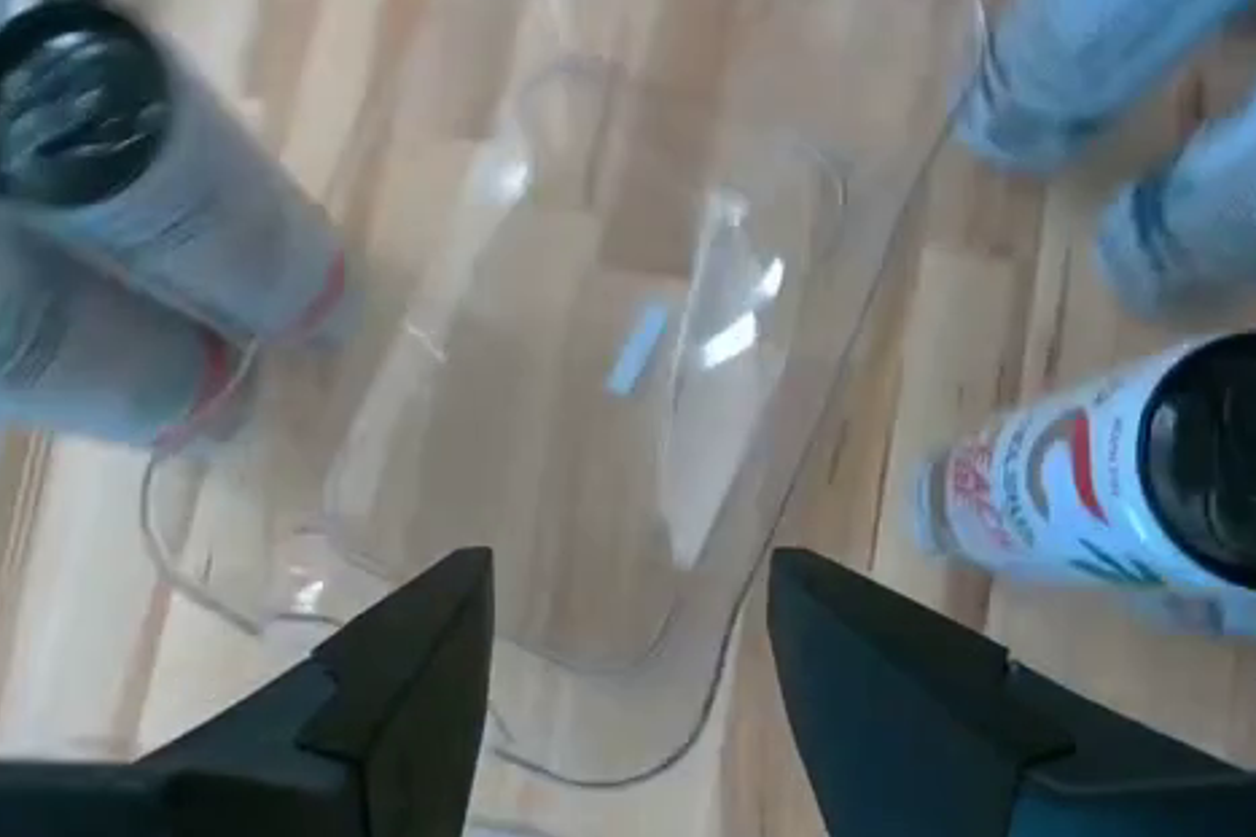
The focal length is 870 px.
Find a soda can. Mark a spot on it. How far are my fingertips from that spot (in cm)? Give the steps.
Where the fingertips would meet: pixel (645, 590), depth: about 11.0 cm
Soda can: pixel (1214, 472), depth: about 17.7 cm
Forward = object depth - fingertip depth = 17.7 - 11.0 = 6.7 cm
Right of the fingertips: about 12.3 cm
Down from the fingertips: about -1.2 cm
Distance = sqrt(forward^2 + right^2 + down^2) = sqrt(6.7^2 + 12.3^2 + (-1.2)^2) = 14.1 cm
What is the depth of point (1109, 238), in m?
0.323
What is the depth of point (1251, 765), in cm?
30.8
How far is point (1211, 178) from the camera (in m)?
0.263
